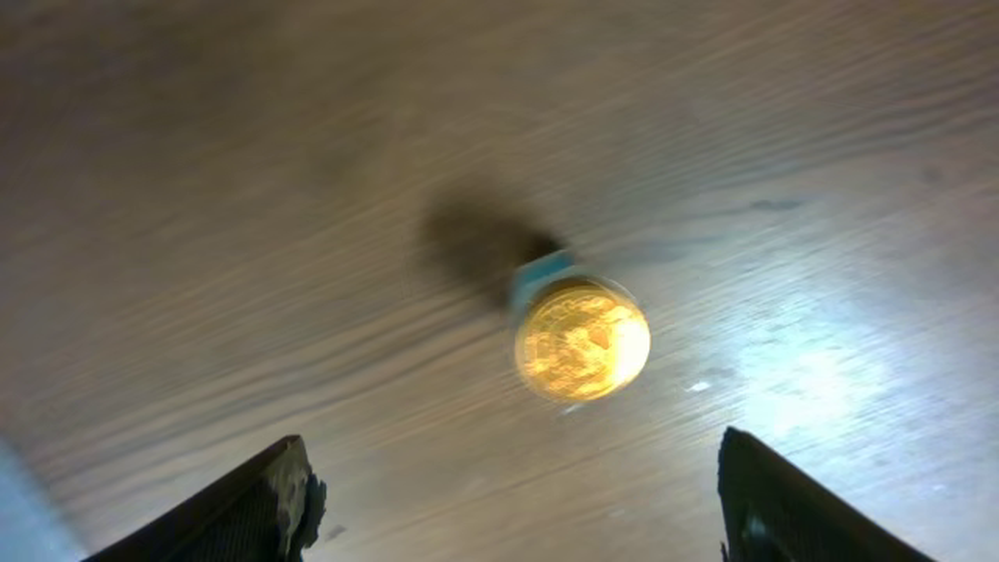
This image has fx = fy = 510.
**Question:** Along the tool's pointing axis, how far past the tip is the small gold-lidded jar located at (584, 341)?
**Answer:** Approx. 6.4 cm.

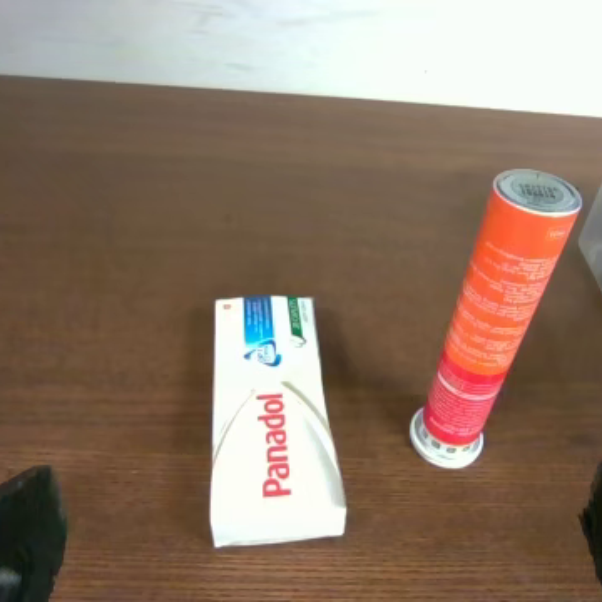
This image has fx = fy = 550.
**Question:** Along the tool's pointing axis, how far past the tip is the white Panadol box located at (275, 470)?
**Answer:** Approx. 9.0 cm.

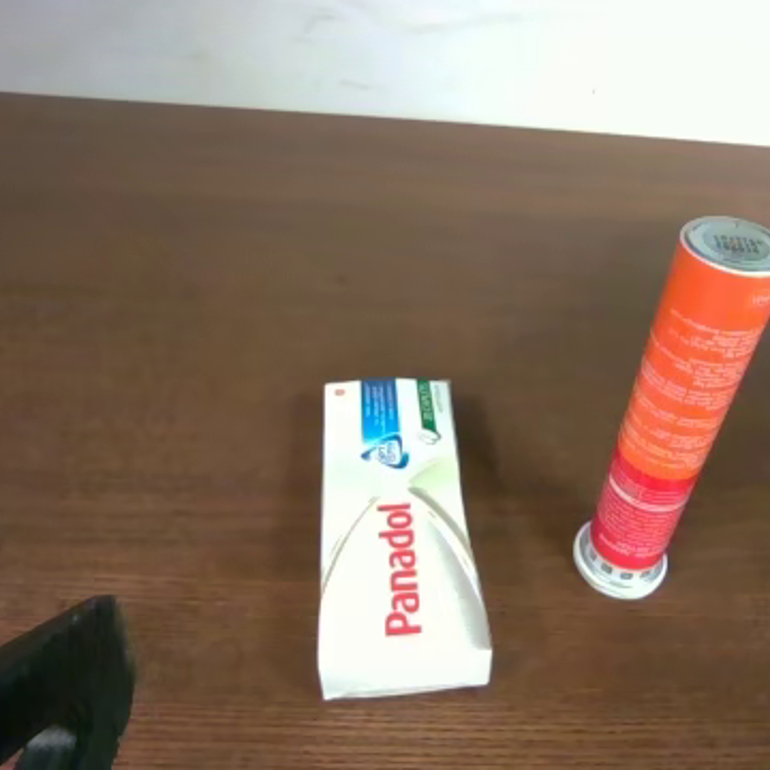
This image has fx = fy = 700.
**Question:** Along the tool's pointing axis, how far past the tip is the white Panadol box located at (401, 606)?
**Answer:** Approx. 8.8 cm.

